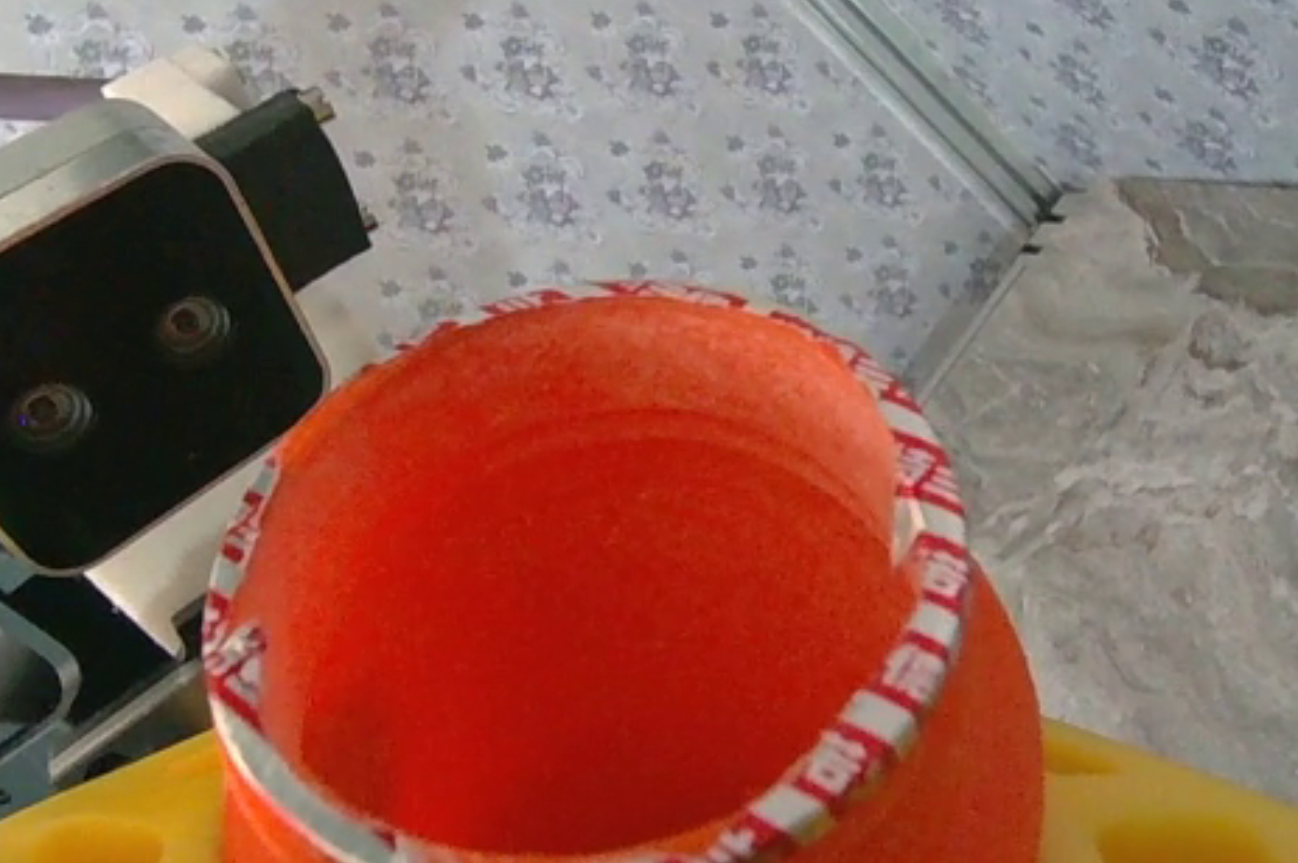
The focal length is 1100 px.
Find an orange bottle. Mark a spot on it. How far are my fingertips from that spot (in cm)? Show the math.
Where the fingertips would meet: pixel (646, 774), depth ≈ 9.3 cm
Orange bottle: pixel (620, 679), depth ≈ 9.7 cm
Ahead = object depth − fingertip depth = 9.7 − 9.3 = 0.4 cm
Right of the fingertips ≈ -0.2 cm
Down from the fingertips ≈ -0.7 cm
Straight-line distance = √(ahead² + right² + down²) = √(0.4² + (-0.2)² + (-0.7)²) = 0.8 cm
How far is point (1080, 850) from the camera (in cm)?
7.2
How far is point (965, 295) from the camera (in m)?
0.873
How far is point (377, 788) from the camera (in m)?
0.083
